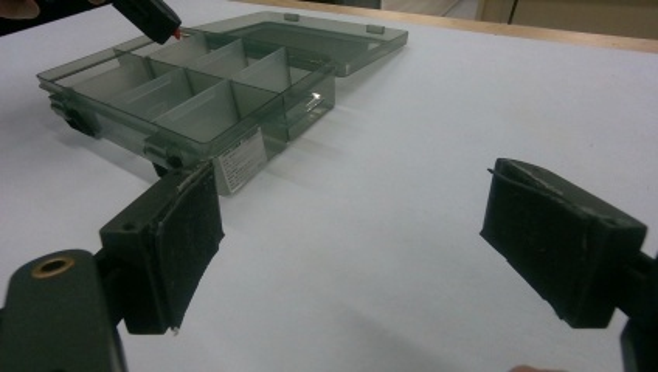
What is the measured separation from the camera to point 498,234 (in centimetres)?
9.7

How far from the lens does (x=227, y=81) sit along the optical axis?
231 millimetres

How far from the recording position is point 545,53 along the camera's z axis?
0.327m

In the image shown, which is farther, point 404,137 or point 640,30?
point 640,30

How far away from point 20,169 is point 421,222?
11.08 inches

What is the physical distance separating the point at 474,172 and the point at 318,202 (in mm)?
98

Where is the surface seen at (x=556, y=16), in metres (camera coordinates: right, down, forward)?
(0.856, -0.638, 1.257)

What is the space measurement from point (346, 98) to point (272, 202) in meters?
0.130

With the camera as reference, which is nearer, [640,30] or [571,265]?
[571,265]

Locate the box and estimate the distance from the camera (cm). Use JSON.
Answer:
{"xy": [194, 99], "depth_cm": 21.3}

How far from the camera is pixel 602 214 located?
0.069 meters

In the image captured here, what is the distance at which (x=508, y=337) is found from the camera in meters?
0.137

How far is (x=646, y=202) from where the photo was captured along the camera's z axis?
18.2cm

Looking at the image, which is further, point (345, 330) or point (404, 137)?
point (404, 137)

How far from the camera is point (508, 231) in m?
0.093

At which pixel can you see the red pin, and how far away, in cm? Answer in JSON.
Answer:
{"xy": [179, 33], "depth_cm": 27.0}

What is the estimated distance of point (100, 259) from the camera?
65mm

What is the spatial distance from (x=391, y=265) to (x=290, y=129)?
4.72 inches

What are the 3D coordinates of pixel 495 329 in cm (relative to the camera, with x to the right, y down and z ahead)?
(7.0, 6.0, 13.9)
